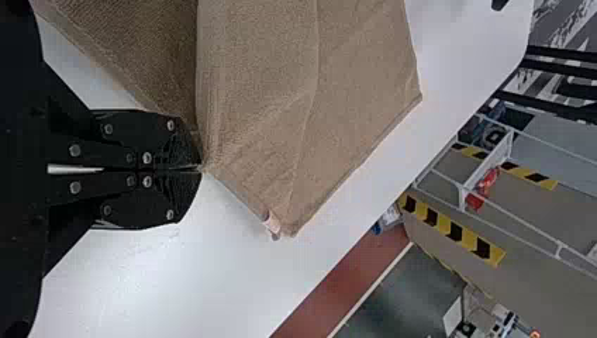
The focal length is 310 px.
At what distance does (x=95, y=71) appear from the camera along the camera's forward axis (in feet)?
0.83

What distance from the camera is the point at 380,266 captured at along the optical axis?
9.328 ft

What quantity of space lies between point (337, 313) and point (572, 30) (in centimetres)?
352.2

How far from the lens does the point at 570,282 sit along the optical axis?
164.6 cm

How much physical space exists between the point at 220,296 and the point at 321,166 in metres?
0.24

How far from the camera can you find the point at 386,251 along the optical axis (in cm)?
276.7

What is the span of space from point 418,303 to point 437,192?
2637mm

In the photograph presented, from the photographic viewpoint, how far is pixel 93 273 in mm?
313

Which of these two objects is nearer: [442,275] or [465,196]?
[465,196]

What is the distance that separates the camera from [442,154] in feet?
7.92

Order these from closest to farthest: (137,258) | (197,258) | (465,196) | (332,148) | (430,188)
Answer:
(137,258) < (197,258) < (332,148) < (465,196) < (430,188)

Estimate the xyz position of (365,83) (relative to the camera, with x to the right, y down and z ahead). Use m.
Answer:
(0.088, -0.118, 0.431)

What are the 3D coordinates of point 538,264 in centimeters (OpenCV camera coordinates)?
(136.2, 55.8, 175.1)

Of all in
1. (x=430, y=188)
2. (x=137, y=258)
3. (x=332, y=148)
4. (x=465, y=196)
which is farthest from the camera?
(x=430, y=188)

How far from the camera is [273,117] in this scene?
0.35 meters

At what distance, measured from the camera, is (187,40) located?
272 mm

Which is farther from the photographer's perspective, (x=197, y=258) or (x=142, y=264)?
(x=197, y=258)

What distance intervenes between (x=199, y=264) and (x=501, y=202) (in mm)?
2233

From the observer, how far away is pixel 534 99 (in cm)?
186.8

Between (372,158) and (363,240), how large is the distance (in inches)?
78.89

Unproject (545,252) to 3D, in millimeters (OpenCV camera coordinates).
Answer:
(1340, 471, 1673)

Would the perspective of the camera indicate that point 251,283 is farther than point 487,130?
No

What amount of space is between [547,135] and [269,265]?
2421mm
